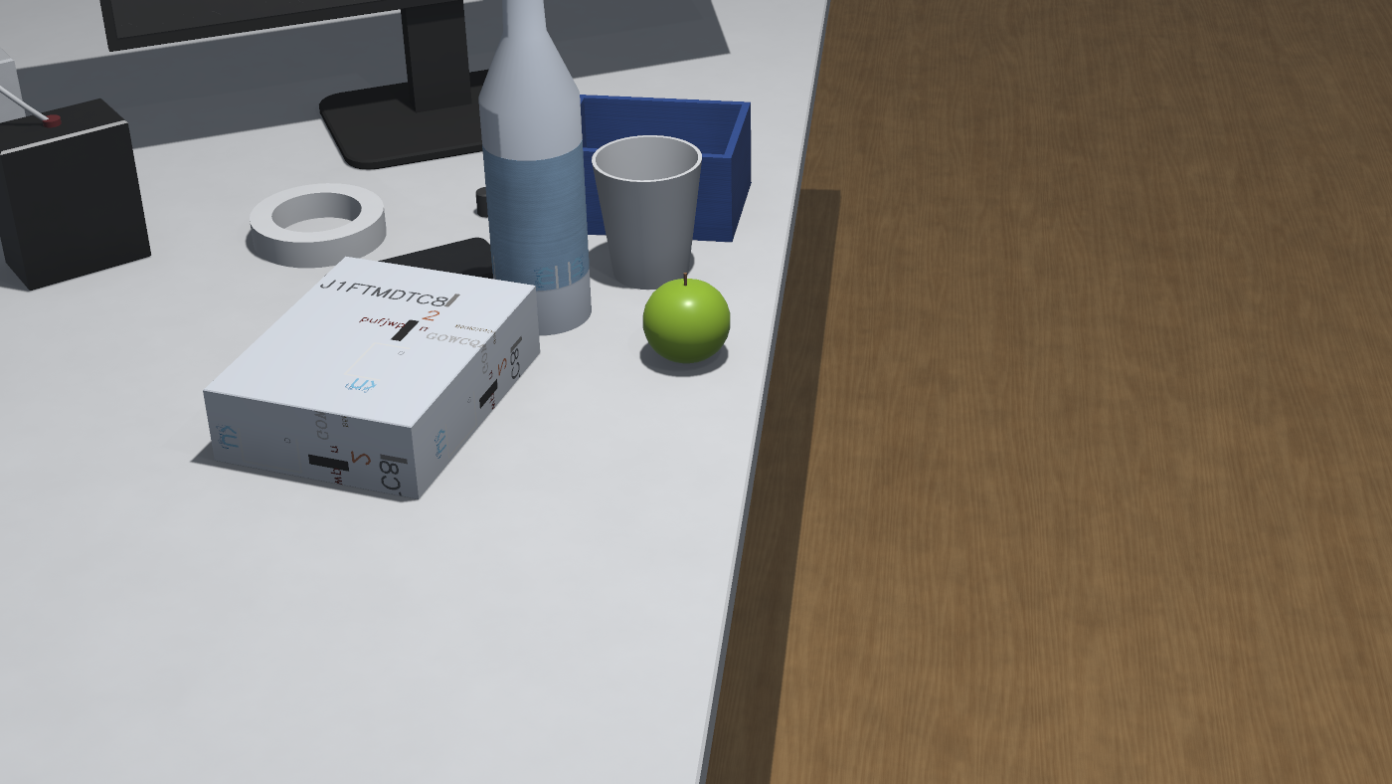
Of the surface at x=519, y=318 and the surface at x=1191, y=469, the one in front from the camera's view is the surface at x=519, y=318.
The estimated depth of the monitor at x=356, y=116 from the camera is 1.98 meters.
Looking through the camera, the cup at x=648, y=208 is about 1.65 meters away.
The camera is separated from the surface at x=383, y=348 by 1.50 meters.
